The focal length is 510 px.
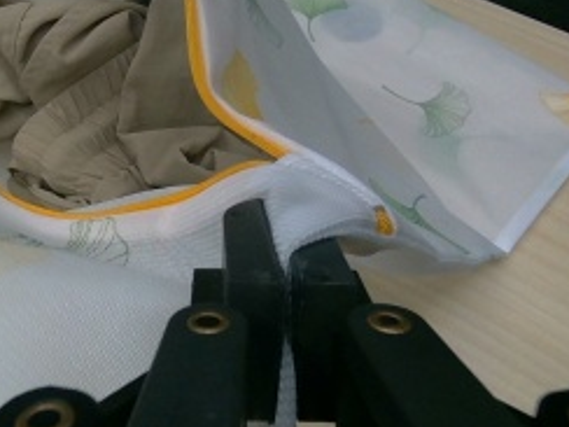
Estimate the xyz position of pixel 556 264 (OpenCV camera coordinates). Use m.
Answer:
(0.160, 0.031, 0.322)

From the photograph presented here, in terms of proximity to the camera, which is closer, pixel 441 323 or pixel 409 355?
pixel 409 355

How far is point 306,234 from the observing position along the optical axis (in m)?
0.099

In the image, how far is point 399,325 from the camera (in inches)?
2.88

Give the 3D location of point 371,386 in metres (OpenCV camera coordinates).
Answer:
(0.010, 0.021, 0.063)

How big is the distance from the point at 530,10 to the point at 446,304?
1332mm

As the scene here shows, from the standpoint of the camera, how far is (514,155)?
0.357 m

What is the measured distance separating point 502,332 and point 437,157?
0.118m

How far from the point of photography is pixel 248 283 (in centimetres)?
7.9

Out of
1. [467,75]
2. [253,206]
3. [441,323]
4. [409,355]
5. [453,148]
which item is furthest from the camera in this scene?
[467,75]

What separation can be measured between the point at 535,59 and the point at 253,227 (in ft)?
1.267

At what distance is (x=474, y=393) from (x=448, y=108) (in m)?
0.341

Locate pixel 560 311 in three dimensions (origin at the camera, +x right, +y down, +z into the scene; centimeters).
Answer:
(15.6, 5.6, 30.8)

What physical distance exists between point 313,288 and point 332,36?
35.7 centimetres

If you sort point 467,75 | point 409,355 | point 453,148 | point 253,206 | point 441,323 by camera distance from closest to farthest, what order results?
point 409,355
point 253,206
point 441,323
point 453,148
point 467,75

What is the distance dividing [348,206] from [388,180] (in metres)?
0.221

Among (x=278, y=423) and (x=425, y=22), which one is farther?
(x=425, y=22)

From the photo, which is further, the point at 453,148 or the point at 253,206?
the point at 453,148

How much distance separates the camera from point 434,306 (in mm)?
301

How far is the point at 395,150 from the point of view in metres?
0.351

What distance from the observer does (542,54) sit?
1.344ft

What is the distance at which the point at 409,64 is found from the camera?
39.3cm

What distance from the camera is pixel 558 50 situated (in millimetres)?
414
